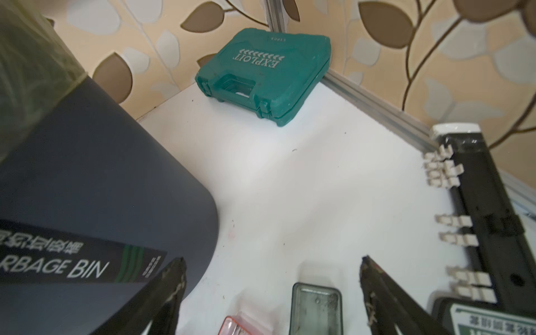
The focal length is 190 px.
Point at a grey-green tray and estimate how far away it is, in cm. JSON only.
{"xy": [316, 307], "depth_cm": 20.2}
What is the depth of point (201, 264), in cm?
23.5
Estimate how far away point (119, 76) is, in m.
0.441
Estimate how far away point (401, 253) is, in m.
0.211
